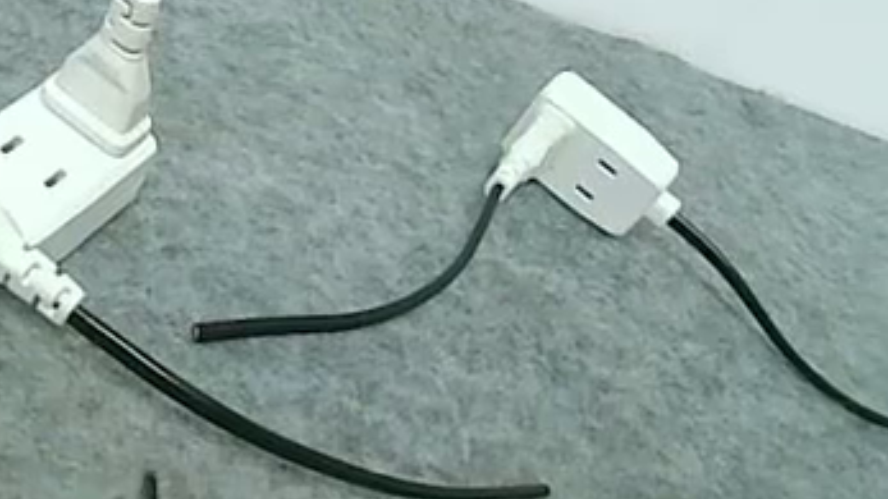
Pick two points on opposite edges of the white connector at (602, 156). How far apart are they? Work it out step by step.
True size ≈ 5.1 cm
Edge pixels: (518, 124), (671, 183)
Size in pixels = √((671 − 518)² + (183 − 124)²) = 164 px
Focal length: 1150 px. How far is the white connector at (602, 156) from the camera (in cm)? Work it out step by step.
Depth = focal length × true size ÷ size in pixels = 1150 × 5.1 ÷ 164 = 35.8 cm
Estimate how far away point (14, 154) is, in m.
0.24
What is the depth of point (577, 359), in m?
0.32
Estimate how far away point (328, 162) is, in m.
0.33
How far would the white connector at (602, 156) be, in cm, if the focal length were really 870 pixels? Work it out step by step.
Depth = focal length × true size ÷ size in pixels = 870 × 5.1 ÷ 164 = 27.1 cm
